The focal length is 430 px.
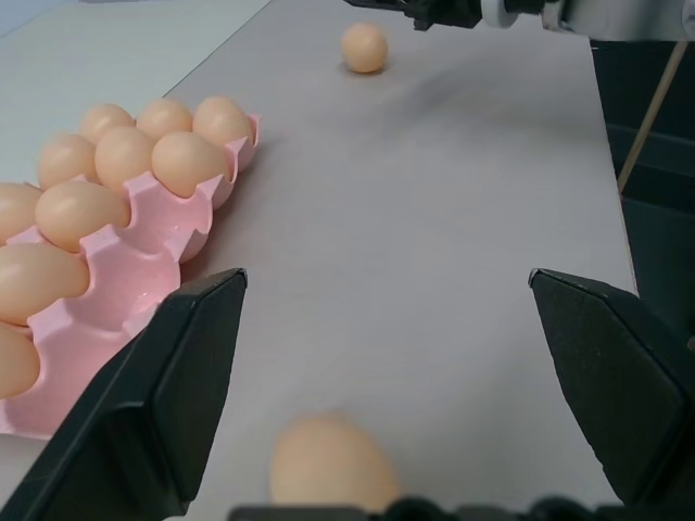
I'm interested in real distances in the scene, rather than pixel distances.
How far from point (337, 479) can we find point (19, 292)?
0.160 meters

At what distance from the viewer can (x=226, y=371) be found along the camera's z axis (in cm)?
8.8

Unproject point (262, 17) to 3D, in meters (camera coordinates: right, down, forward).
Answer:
(-0.105, -0.309, 0.536)

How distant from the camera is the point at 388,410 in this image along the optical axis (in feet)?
0.553

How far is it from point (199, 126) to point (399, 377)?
8.02 inches

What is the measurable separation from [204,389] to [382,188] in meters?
0.211

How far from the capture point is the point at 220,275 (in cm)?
9.6

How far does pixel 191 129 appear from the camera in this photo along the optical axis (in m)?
0.284

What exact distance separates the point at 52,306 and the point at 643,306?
0.211 m

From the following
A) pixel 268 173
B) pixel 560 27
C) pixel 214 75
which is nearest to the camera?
pixel 560 27

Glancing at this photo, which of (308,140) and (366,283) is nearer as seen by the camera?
(366,283)

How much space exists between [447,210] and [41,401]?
0.214m

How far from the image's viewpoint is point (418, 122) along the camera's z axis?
31.9 centimetres

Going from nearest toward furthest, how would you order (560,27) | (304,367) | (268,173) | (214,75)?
(304,367)
(560,27)
(268,173)
(214,75)

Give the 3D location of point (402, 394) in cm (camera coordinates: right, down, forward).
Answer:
(2.3, 5.3, 17.2)

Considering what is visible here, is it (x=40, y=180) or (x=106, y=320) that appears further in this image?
(x=40, y=180)

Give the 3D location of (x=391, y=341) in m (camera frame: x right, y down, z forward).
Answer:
(0.020, 0.035, 0.191)

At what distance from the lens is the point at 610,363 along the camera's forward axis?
7.3cm

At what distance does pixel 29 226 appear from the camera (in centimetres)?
22.5

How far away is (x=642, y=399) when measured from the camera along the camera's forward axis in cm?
6.5

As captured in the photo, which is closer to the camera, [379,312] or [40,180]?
[379,312]

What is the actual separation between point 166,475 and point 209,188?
0.192 m

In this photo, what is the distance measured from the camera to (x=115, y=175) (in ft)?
0.807
